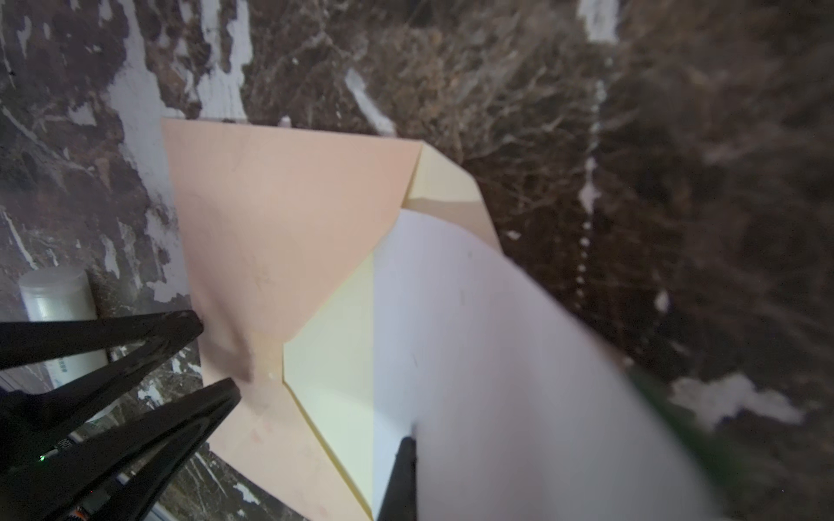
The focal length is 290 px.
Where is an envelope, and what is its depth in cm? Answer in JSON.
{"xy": [288, 199], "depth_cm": 9.6}
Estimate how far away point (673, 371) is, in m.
0.065
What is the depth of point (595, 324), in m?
0.069
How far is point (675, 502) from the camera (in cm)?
7.0
